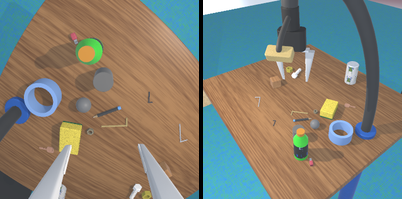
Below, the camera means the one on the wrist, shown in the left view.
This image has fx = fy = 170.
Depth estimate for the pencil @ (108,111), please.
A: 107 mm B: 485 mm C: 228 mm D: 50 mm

B

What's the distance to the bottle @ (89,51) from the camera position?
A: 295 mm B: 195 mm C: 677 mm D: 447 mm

A

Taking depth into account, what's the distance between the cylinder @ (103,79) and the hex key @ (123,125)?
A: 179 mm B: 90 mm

A

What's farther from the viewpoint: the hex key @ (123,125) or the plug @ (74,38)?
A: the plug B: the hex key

B

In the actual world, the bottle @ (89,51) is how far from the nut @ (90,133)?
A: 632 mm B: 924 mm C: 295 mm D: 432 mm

C

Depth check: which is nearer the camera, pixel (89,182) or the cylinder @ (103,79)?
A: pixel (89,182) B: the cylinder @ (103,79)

B

